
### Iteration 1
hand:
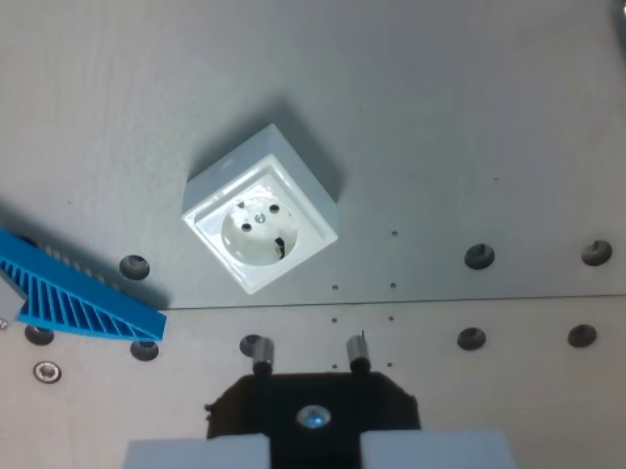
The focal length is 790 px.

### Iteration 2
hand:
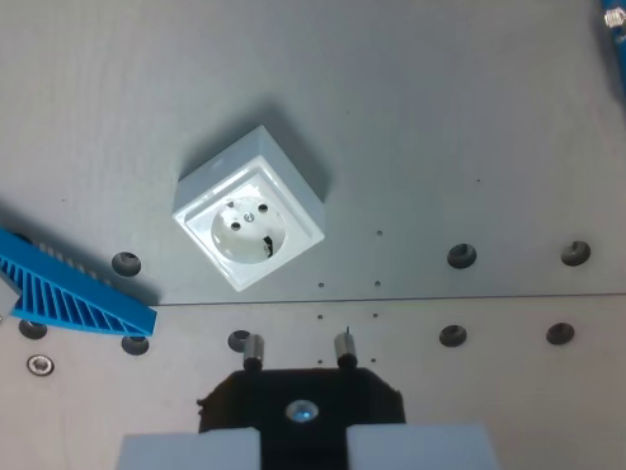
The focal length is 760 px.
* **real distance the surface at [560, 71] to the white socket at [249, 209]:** 19 centimetres
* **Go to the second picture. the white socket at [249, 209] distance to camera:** 42 centimetres
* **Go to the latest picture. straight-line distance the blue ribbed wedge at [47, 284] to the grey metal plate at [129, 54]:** 14 centimetres
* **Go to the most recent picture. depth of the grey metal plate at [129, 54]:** 42 centimetres
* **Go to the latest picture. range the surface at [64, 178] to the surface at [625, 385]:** 40 centimetres
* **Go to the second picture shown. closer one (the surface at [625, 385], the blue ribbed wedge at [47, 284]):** the blue ribbed wedge at [47, 284]
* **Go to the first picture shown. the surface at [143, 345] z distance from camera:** 51 centimetres
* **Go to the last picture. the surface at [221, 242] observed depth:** 42 centimetres
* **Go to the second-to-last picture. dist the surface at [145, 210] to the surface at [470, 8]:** 21 centimetres
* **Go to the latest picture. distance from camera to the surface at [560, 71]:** 43 centimetres
